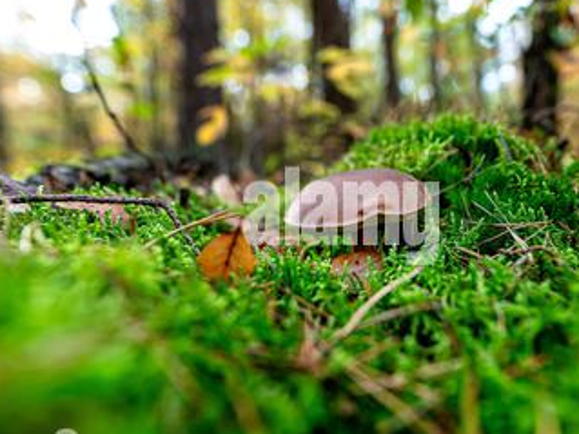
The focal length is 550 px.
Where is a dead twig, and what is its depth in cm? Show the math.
Pixel: (107, 106)
Edge pixels: (82, 57), (138, 153)
Size in pixels = √((138 − 82)² + (153 − 57)²) = 111 px
True size ≈ 9.2 cm
Depth = focal length × true size ÷ size in pixels = 550 × 9.2 ÷ 111 = 45.6 cm
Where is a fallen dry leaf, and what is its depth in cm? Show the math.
Pixel: (102, 213)
Edge pixels: (55, 204), (135, 220)
Size in pixels = √((135 − 55)² + (220 − 204)²) = 82 px
True size ≈ 4.2 cm
Depth = focal length × true size ÷ size in pixels = 550 × 4.2 ÷ 82 = 28.2 cm
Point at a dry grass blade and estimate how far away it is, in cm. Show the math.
Pixel: (371, 305)
Edge pixels: (329, 344), (421, 267)
Size in pixels = √((421 − 329)² + (344 − 267)²) = 120 px
True size ≈ 4.4 cm
Depth = focal length × true size ÷ size in pixels = 550 × 4.4 ÷ 120 = 20.2 cm
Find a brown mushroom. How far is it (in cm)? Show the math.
Pixel: (360, 206)
Edge pixels: (285, 213), (431, 200)
Size in pixels = √((431 − 285)² + (213 − 200)²) = 147 px
True size ≈ 7.7 cm
Depth = focal length × true size ÷ size in pixels = 550 × 7.7 ÷ 147 = 28.8 cm
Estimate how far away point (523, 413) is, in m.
0.162
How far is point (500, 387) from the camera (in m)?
0.170
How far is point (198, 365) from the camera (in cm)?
17.1
